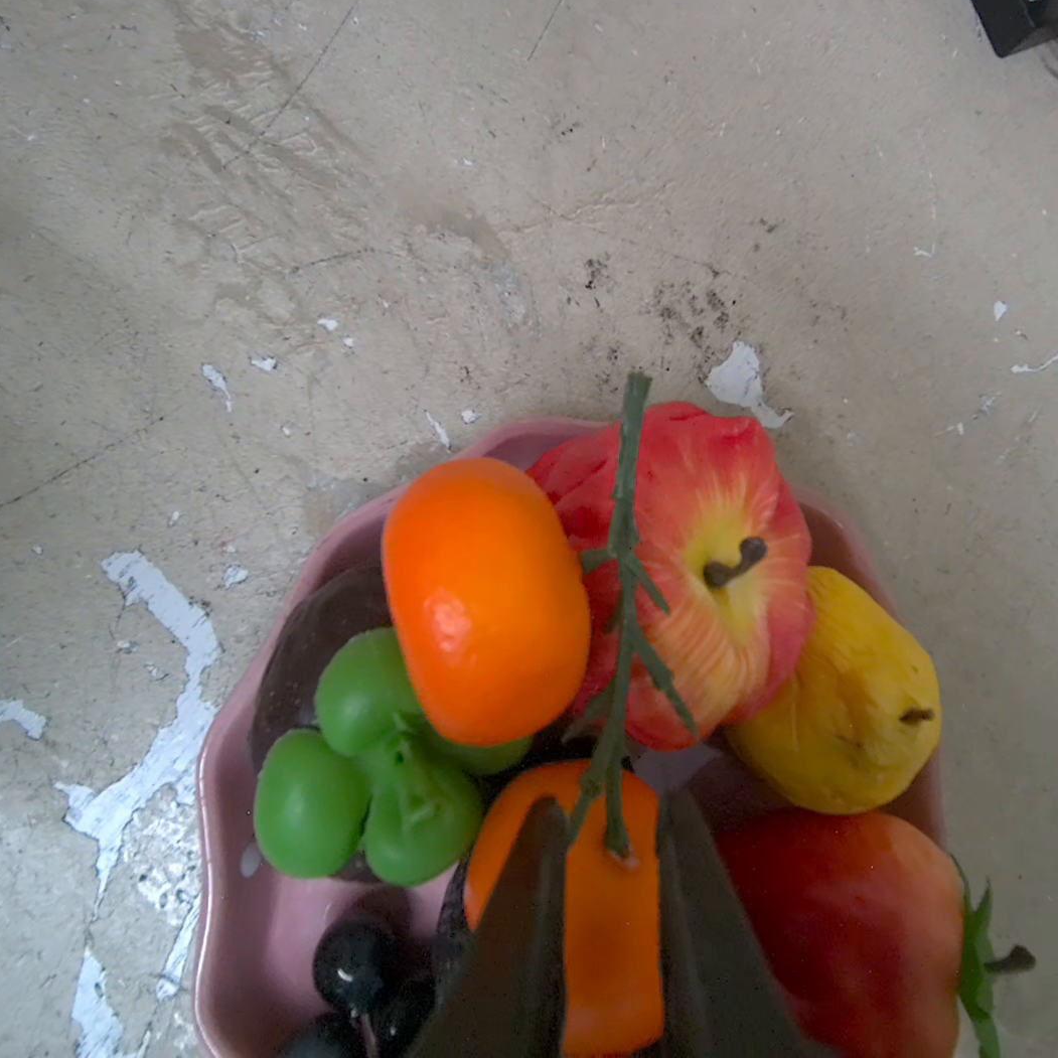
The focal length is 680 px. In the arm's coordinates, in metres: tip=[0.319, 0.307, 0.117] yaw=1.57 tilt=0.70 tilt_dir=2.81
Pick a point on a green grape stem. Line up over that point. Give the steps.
Green grape stem: pixel (632, 580)
Where the gripper would land: (583, 808)
Gap right in the picture: about 0.009 m
Gap up in the picture: about 0.034 m
Picture right, in the arm's axes = (cos(yaw), sin(yaw)) = (cos(1.57), sin(1.57)) = (0.001, 1.000)
Picture up, in the arm's axes = (-sin(yaw), cos(yaw)) = (-1.000, 0.001)
Move = gap right * picture right + gap up * picture up = 0.009 * (0.001, 1.000) + 0.034 * (-1.000, 0.001) = (-0.034, 0.009) m
Goal = tip + move = (0.319, 0.307) + (-0.034, 0.009) = (0.285, 0.316) m
Distance to move = sqrt((-0.034)^2 + 0.009^2) = 0.035 m
Lined up to begin with (within 0.02 m)? 0.035 >= 0.02, so no
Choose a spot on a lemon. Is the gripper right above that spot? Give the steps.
Lemon: pixel (845, 697)
Where the gripper would land: (583, 808)
Gap right in the picture: about 0.067 m
Gap up in the picture: about 0.010 m
Picture right, in the arm's axes = (cos(yaw), sin(yaw)) = (cos(1.57), sin(1.57)) = (0.001, 1.000)
Picture up, in the arm's axes = (-sin(yaw), cos(yaw)) = (-1.000, 0.001)
Move = gap right * picture right + gap up * picture up = 0.067 * (0.001, 1.000) + 0.010 * (-1.000, 0.001) = (-0.010, 0.067) m
Goal = tip + move = (0.319, 0.307) + (-0.010, 0.067) = (0.309, 0.374) m
Distance to move = sqrt((-0.010)^2 + 0.067^2) = 0.068 m
Lined up (within 0.02 m)? 0.068 >= 0.02, so no
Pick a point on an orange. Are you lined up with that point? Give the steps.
Orange: pixel (609, 927)
Where the gripper would land: (583, 808)
Gap right in the picture: about 0.003 m
Gap up in the picture: about -0.016 m
Picture right, in the arm's axes = (cos(yaw), sin(yaw)) = (cos(1.57), sin(1.57)) = (0.001, 1.000)
Picture up, in the arm's axes = (-sin(yaw), cos(yaw)) = (-1.000, 0.001)
Move = gap right * picture right + gap up * picture up = 0.003 * (0.001, 1.000) + (-0.016) * (-1.000, 0.001) = (0.016, 0.003) m
Goal = tip + move = (0.319, 0.307) + (0.016, 0.003) = (0.335, 0.310) m
Distance to move = sqrt(0.016^2 + 0.003^2) = 0.016 m
Lined up (within 0.02 m)? 0.016 < 0.02, so yes
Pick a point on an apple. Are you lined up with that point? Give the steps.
Apple: pixel (728, 583)
Where the gripper would land: (583, 808)
Gap right in the picture: about 0.031 m
Gap up in the picture: about 0.034 m
Picture right, in the arm's axes = (cos(yaw), sin(yaw)) = (cos(1.57), sin(1.57)) = (0.001, 1.000)
Picture up, in the arm's axes = (-sin(yaw), cos(yaw)) = (-1.000, 0.001)
Move = gap right * picture right + gap up * picture up = 0.031 * (0.001, 1.000) + 0.034 * (-1.000, 0.001) = (-0.034, 0.031) m
Goal = tip + move = (0.319, 0.307) + (-0.034, 0.031) = (0.285, 0.338) m
Distance to move = sqrt((-0.034)^2 + 0.031^2) = 0.046 m
Lined up (within 0.02 m)? 0.046 >= 0.02, so no
